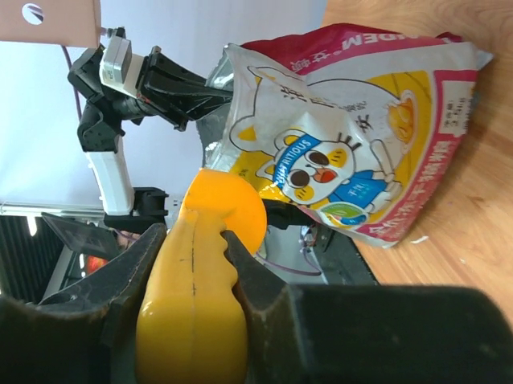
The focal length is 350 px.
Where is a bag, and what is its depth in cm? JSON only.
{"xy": [339, 130], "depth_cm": 32.9}
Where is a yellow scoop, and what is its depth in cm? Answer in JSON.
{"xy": [192, 339], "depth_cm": 6.8}
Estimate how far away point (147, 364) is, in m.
0.07
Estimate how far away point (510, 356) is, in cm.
3.0
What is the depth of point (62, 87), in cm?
88.0
